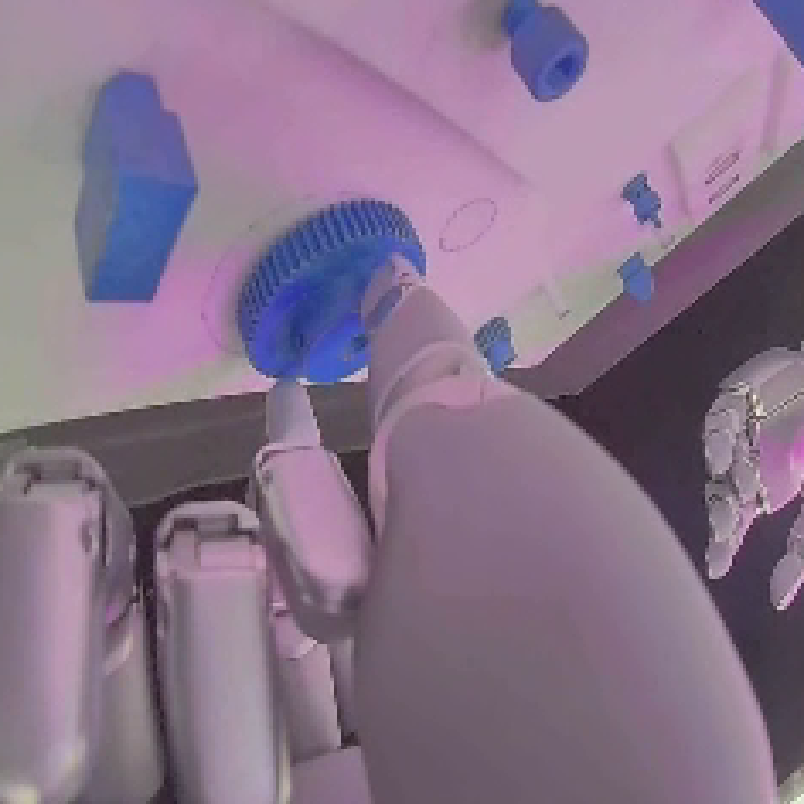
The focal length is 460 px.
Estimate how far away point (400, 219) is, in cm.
12.5
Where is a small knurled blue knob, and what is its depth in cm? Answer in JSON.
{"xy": [550, 52], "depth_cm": 6.6}
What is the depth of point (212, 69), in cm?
6.5
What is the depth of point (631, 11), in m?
0.080
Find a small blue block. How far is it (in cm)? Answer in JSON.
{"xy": [141, 182], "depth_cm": 5.1}
